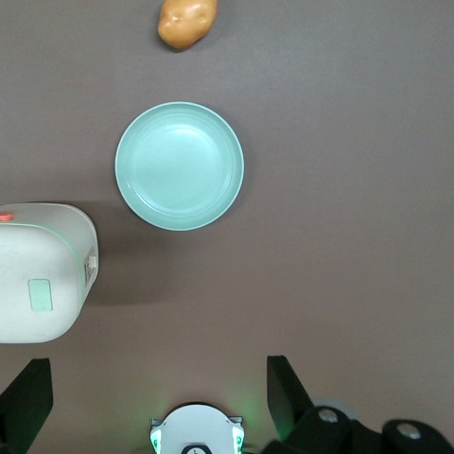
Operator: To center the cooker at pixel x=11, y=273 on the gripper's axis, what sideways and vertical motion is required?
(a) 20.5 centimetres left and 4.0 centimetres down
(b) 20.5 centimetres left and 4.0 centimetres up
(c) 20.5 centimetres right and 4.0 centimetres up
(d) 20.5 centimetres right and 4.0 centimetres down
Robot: (a) 20.5 centimetres left and 4.0 centimetres down
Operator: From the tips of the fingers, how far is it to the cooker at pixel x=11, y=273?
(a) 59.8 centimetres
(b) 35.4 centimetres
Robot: (b) 35.4 centimetres
